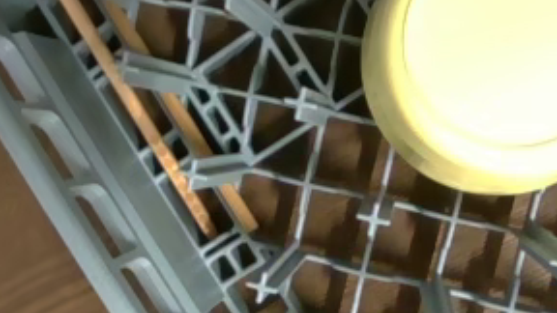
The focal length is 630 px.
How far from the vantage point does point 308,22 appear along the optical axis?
1.081ft

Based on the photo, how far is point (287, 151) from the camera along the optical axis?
33.7cm

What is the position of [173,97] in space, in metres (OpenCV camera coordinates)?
(-0.054, -0.030, 0.332)

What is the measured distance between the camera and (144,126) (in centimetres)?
32.4

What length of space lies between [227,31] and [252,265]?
125 mm

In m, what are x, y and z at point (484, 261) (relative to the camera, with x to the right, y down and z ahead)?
(0.110, 0.056, 0.326)

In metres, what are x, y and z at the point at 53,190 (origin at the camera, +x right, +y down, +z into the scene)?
(-0.092, 0.014, 0.262)

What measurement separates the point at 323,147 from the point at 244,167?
0.148 ft

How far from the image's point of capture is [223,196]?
0.331 meters

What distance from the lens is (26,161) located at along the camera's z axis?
26.3 cm

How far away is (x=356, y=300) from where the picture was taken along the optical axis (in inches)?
13.21

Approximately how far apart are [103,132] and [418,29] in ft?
0.577

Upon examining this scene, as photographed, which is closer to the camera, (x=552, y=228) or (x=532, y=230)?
(x=532, y=230)

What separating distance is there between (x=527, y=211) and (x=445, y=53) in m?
0.127

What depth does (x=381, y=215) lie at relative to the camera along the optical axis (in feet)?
1.025

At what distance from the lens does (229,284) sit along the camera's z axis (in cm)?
33.7

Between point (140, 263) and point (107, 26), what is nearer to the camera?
point (140, 263)

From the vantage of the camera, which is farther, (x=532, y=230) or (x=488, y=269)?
(x=488, y=269)

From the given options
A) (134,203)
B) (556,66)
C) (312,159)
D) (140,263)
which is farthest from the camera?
(312,159)

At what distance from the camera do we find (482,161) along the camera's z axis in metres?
0.233

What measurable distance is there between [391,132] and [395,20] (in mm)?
48

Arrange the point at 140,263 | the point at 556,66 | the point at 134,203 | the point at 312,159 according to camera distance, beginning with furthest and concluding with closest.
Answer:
1. the point at 312,159
2. the point at 134,203
3. the point at 140,263
4. the point at 556,66

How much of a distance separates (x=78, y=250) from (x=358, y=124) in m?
0.156
